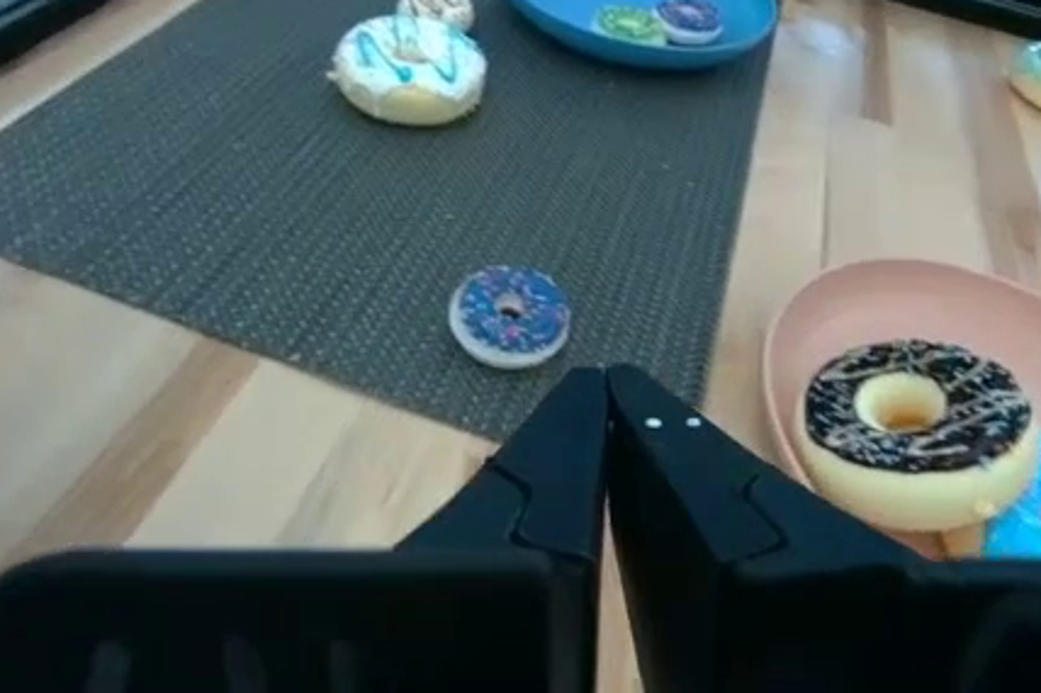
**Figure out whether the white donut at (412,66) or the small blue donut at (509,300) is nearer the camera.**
The small blue donut

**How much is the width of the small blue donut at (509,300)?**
About 5.0 cm

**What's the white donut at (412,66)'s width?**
About 8.1 cm

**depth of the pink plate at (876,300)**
About 37.2 cm

